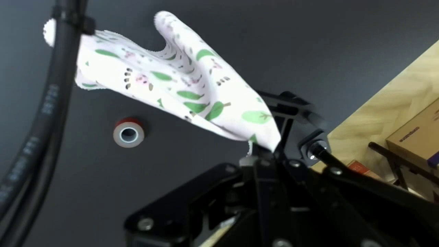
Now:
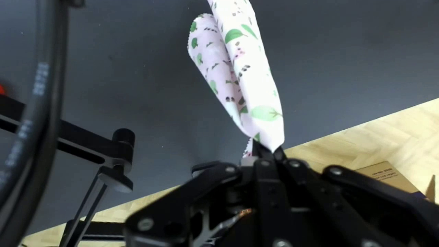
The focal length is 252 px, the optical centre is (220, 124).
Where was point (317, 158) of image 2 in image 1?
[372, 118]
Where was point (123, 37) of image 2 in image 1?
[221, 40]
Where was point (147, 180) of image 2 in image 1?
hidden
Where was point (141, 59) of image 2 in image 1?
[237, 54]
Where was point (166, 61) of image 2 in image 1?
[257, 49]
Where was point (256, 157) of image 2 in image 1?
on the gripper
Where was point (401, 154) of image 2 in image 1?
out of view
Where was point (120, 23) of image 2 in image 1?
[216, 29]
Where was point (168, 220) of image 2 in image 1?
on the gripper
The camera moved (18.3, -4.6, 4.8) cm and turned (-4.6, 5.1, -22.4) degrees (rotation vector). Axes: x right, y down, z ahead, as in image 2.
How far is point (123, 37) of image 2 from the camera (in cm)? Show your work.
In image 1: (221, 40)
Lens distortion: small
With the camera's turn undone = (221, 40) rotated by (4.6, -5.1, 22.4) degrees = (236, 20)
Shift in x = 236 − 123 = 113 px
Pixels from centre = 236 − 220 = 16 px
Depth = (focal length × move right − pixels from centre × move ahead) / shift = (252 × 18.3 − 16 × 4.8) / 113 = (4611.6 − 76.8) / 113 = 4534.8 / 113 = 40.1 cm
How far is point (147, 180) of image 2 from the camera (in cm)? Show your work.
In image 1: hidden, so can't triangulate
Depth ≈ 59.2 cm
